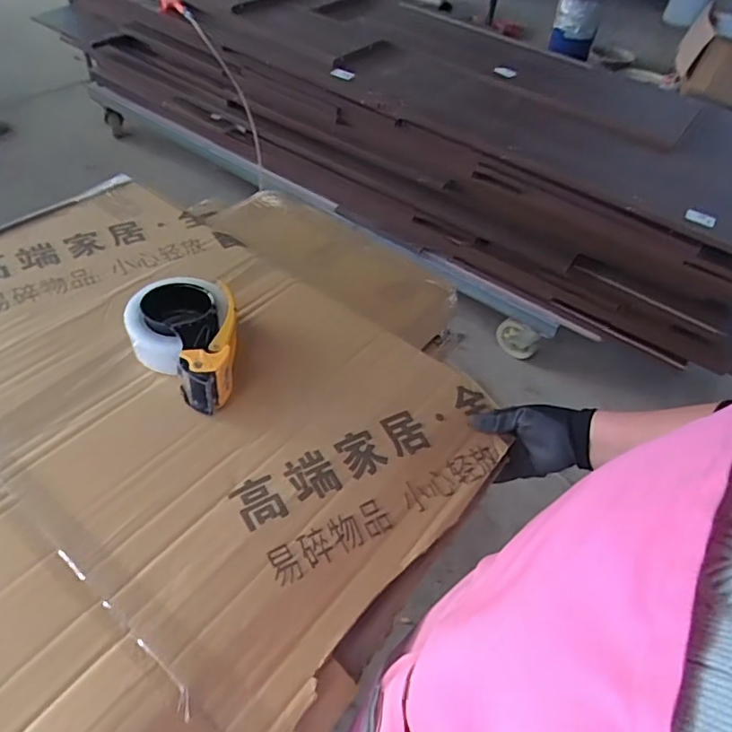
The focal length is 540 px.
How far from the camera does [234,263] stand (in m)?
0.759

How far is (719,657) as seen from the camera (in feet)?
0.559

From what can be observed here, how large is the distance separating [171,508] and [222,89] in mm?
1622

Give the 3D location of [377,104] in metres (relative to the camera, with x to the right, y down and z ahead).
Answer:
(0.032, -0.736, 1.529)

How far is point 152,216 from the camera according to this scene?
0.787 meters

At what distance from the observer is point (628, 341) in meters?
1.642

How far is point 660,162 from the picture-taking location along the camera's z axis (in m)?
1.472

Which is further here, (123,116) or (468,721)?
(123,116)

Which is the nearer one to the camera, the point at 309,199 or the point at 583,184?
the point at 583,184

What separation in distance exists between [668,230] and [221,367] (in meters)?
1.229

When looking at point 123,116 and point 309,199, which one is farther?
point 123,116

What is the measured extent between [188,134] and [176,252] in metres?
1.450

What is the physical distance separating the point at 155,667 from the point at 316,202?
1.718 meters

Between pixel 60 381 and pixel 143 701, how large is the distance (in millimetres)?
344

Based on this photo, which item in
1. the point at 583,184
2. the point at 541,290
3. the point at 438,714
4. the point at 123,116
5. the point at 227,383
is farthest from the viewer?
the point at 123,116

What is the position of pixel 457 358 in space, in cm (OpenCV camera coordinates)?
(31.6, -2.6, 188.7)

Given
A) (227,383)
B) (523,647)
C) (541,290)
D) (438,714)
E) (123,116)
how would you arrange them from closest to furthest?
(523,647) → (438,714) → (227,383) → (541,290) → (123,116)

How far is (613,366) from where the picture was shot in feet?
6.042

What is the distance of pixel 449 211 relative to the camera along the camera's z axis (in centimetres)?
161.2

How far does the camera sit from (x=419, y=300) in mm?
876

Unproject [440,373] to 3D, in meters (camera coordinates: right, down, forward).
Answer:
(0.091, 0.009, 0.663)

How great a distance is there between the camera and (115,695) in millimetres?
415

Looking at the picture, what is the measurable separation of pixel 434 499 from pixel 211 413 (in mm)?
254
